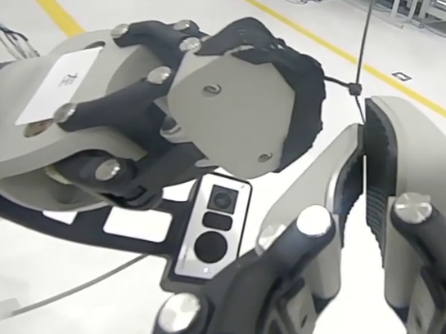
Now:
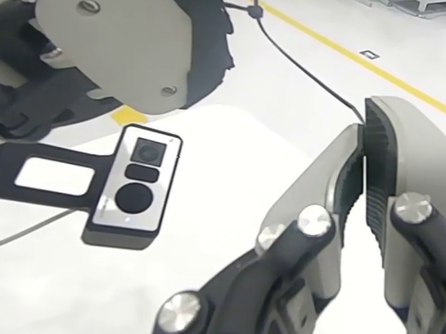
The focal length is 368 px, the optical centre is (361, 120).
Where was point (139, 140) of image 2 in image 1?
[214, 187]
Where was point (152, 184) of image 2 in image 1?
[226, 233]
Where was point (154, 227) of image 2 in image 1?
hidden
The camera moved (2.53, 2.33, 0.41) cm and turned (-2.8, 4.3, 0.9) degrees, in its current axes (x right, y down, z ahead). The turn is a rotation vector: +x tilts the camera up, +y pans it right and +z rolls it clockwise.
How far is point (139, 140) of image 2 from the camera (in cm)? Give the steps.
In image 1: (214, 187)
Lens distortion: small
With the camera's turn undone = (214, 187) rotated by (2.8, -4.3, -0.9) degrees = (183, 173)
Parallax in x = 183 - 139 = 44 px
Pixels from centre = 183 - 361 = -178 px
Depth = (focal length · move right - pixels from centre · move ahead) / parallax = (368 · 2.53 - (-178) · 0.41) / 44 = (931.04 - (-72.98)) / 44 = 1004.02 / 44 = 22.8 cm
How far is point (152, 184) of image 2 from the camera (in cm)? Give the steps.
In image 1: (226, 233)
Lens distortion: small
With the camera's turn undone = (226, 233) rotated by (2.8, -4.3, -0.9) degrees = (198, 219)
Parallax in x = 198 - 152 = 46 px
Pixels from centre = 198 - 361 = -163 px
Depth = (focal length · move right - pixels from centre · move ahead) / parallax = (368 · 2.53 - (-163) · 0.41) / 46 = (931.04 - (-66.83)) / 46 = 997.87 / 46 = 21.7 cm
